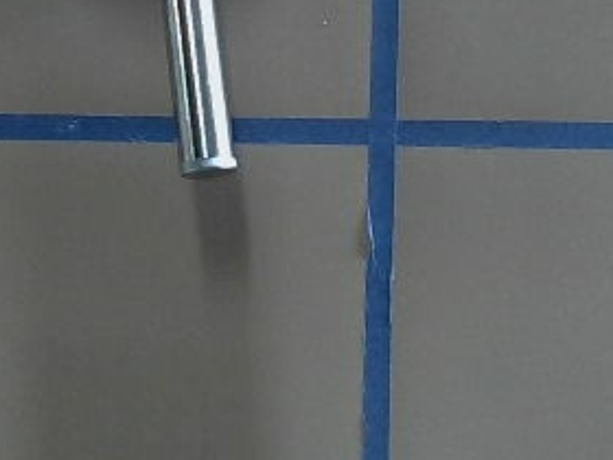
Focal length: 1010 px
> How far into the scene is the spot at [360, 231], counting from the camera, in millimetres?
379
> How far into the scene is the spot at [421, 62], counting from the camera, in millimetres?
376
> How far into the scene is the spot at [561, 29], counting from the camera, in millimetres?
373
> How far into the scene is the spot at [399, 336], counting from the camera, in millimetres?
379
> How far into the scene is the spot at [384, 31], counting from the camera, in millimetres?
377
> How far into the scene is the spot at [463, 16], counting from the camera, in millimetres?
375
